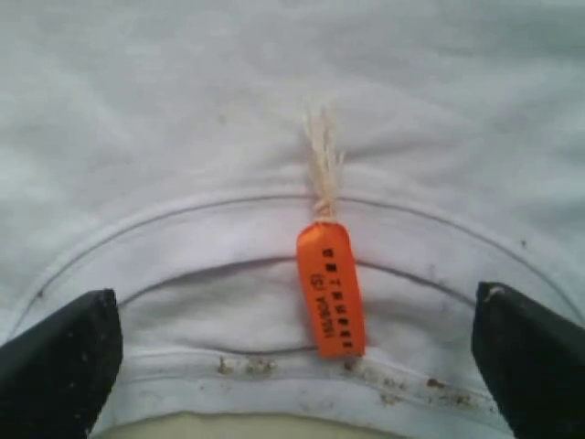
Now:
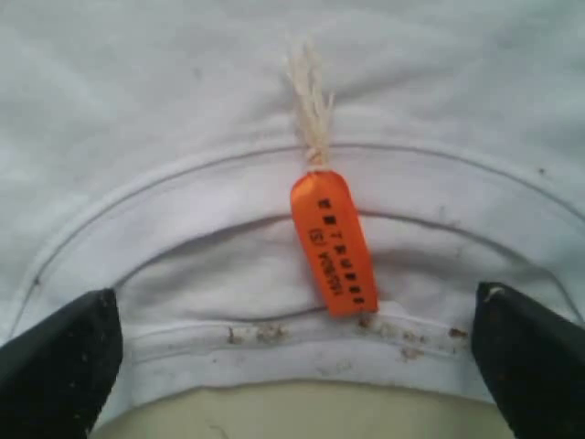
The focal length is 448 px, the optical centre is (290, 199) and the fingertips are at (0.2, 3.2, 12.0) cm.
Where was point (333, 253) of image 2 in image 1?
[330, 298]
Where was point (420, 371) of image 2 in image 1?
[396, 416]
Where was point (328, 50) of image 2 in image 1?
[344, 114]
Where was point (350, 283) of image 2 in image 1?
[342, 328]
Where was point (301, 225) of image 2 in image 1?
[304, 270]
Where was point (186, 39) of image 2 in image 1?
[213, 87]
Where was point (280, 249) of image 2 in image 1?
[277, 288]
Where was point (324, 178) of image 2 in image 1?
[330, 229]
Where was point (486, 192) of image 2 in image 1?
[473, 256]
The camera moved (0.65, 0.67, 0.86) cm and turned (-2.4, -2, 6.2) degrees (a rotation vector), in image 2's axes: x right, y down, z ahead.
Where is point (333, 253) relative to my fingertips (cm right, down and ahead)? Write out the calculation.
Same point in image 1: (330, 298)
Lens distortion: small
Corrected for the turn = (330, 298) rotated by (2.4, 2, -6.2) degrees = (355, 273)
Disparity in x = 355 - 333 = 22 px
Pixels from centre = 355 - 290 = 65 px
Depth = (focal length * move right - pixels from centre * move ahead) / disparity = (448 * 0.65 - 65 * 0.86) / 22 = (291.2 - 55.9) / 22 = 235.3 / 22 = 10.7 cm
Right of the camera = (x - centre x) * depth / focal length = (333 - 290) * 10.7 / 448 = 1.0 cm
Down from the camera = (y - centre y) * depth / focal length = (253 - 199) * 10.7 / 448 = 1.3 cm
Offset = (right, down, depth) - fingertips = (1.0, 1.3, 10.7) - (0.2, 3.2, 12.0) = (0.8, -1.9, -1.3) cm
If I closed now, would that point be between the fingertips? no
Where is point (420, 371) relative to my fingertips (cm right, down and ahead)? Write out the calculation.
Same point in image 1: (396, 416)
Lens distortion: small
Corrected for the turn = (396, 416) rotated by (2.4, 2, -6.2) degrees = (432, 382)
Disparity in x = 432 - 420 = 12 px
Pixels from centre = 432 - 290 = 142 px
Depth = (focal length * move right - pixels from centre * move ahead) / disparity = (448 * 0.65 - 142 * 0.86) / 12 = (291.2 - 122.12) / 12 = 169.08 / 12 = 14.1 cm
Right of the camera = (x - centre x) * depth / focal length = (420 - 290) * 14.1 / 448 = 4.1 cm
Down from the camera = (y - centre y) * depth / focal length = (371 - 199) * 14.1 / 448 = 5.4 cm
Offset = (right, down, depth) - fingertips = (4.1, 5.4, 14.1) - (0.2, 3.2, 12.0) = (3.9, 2.2, 2.1) cm
If I closed now, would that point be between the fingertips? no
